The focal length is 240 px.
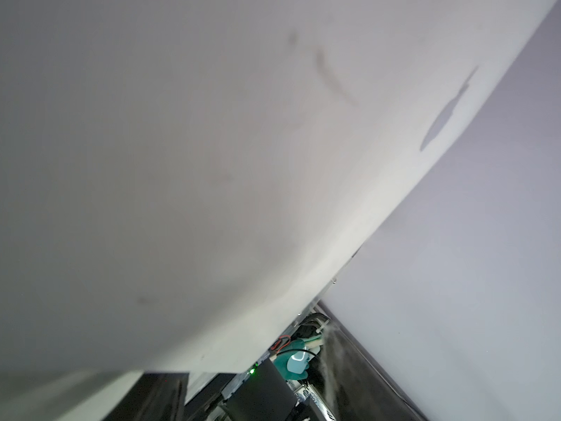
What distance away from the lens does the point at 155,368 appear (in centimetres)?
8.4

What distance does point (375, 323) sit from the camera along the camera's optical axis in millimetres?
518

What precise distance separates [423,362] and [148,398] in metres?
0.570

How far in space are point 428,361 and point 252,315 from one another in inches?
19.75

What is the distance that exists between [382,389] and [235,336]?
0.283ft

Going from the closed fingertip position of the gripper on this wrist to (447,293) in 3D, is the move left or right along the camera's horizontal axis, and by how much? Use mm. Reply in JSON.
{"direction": "right", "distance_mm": 300}

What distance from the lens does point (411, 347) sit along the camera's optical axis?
1.613ft

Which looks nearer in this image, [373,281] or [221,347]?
[221,347]

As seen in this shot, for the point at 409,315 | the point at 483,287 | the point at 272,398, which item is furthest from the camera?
the point at 409,315

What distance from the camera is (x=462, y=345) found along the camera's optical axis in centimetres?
45.3

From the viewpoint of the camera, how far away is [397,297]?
0.492m

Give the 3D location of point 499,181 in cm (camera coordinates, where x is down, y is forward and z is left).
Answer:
(-4.1, 39.0, -32.4)

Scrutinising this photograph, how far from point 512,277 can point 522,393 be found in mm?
180

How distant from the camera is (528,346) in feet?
1.355

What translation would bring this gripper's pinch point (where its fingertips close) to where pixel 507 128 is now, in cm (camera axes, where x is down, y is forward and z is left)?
(-15.9, 27.9, -33.1)

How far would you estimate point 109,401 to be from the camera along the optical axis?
72 millimetres

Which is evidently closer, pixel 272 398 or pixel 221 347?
pixel 221 347

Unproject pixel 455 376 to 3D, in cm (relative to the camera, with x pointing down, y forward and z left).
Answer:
(28.0, 46.6, -31.1)

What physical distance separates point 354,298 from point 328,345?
476mm

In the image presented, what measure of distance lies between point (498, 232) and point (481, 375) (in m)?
0.238

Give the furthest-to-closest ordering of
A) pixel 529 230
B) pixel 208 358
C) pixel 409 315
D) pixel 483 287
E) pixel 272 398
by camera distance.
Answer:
pixel 409 315 → pixel 483 287 → pixel 529 230 → pixel 272 398 → pixel 208 358

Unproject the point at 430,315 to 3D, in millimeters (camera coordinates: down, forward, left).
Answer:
(180, 470, -271)

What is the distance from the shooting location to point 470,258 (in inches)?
16.79

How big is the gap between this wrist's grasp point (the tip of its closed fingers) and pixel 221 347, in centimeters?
4.2

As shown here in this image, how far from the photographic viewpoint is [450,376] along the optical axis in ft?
1.541

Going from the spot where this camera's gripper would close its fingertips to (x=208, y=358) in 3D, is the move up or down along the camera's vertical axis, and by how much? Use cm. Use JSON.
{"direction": "down", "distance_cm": 2.2}

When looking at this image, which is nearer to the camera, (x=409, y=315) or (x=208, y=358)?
(x=208, y=358)
